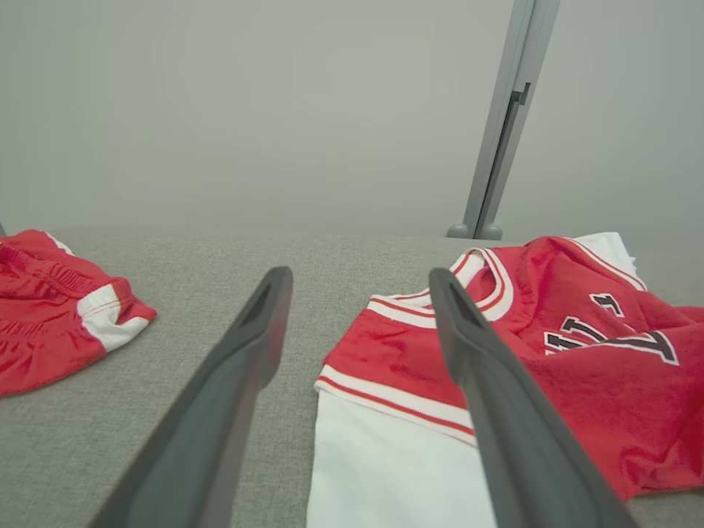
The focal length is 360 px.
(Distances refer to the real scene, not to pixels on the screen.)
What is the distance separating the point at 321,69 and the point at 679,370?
1.893ft

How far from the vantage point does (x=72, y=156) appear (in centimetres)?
67.4

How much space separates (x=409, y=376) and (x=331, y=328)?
0.072m

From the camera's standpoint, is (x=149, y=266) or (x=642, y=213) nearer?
(x=149, y=266)

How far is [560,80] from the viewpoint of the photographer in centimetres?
54.9

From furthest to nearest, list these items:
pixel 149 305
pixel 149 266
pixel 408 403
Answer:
pixel 149 266, pixel 149 305, pixel 408 403

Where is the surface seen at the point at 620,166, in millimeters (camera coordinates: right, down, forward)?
(492, -179, 617)

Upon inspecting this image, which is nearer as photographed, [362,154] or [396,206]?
[362,154]

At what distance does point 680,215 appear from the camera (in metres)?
0.659

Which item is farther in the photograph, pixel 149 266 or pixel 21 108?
pixel 21 108

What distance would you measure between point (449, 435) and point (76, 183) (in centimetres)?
82.2

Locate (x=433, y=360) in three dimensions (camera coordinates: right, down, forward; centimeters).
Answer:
(5.0, 6.0, 21.9)

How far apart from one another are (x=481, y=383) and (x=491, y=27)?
0.610m

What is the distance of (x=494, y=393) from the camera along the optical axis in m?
0.067

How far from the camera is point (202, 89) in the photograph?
1.942 feet

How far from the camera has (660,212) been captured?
65.9 centimetres

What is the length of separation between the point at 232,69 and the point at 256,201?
0.233m

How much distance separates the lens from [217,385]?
0.220 ft

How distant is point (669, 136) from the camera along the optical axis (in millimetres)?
578

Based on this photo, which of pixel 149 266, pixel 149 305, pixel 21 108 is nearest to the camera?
pixel 149 305

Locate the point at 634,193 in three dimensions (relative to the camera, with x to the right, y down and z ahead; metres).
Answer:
(0.542, -0.134, 0.643)

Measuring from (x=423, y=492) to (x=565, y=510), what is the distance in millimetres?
145

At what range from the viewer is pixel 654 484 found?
0.530 feet
